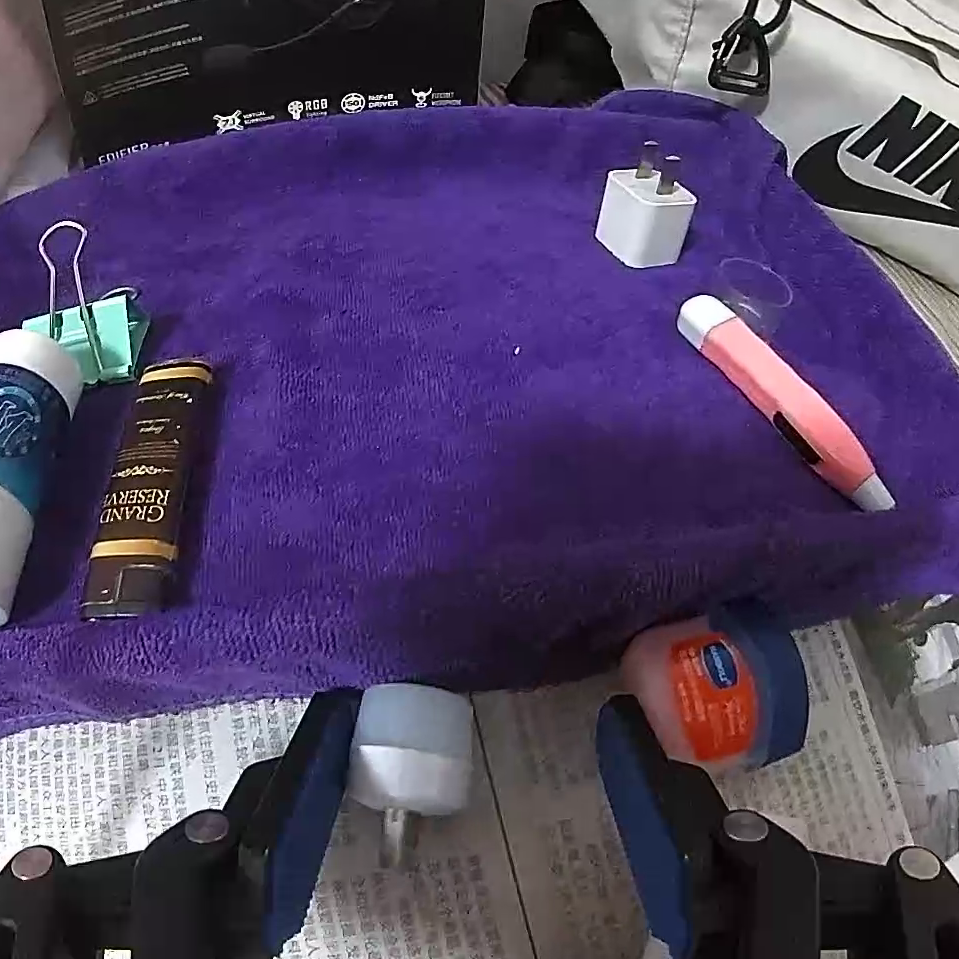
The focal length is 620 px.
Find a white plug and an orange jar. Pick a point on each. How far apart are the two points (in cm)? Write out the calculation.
White plug: at (411, 744), depth ~ 10.4 cm
Orange jar: at (721, 694), depth ~ 11.1 cm
Gap in the image plane ~ 5.9 cm
Depth gap = 11.1 - 10.4 = 0.7 cm
Distance = sqrt(gap in the image plane**2 + depth gap**2) = sqrt(5.9**2 + 0.7**2) = 5.9 cm
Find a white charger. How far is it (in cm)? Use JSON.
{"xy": [646, 214], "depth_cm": 18.0}
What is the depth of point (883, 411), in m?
0.17
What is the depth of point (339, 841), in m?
0.11
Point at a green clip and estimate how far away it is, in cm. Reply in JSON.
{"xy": [91, 339], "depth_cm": 15.2}
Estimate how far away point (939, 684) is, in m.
0.13
